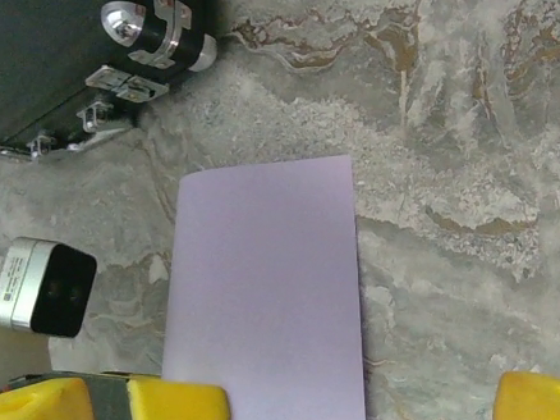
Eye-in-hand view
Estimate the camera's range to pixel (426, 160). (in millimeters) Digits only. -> 190
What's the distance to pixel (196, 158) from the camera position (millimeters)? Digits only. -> 297
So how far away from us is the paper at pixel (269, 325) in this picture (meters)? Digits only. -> 0.215
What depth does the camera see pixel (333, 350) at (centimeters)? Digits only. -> 20.3
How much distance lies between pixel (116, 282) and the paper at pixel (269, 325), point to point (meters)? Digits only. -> 0.176
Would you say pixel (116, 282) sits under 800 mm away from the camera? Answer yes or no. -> Yes.
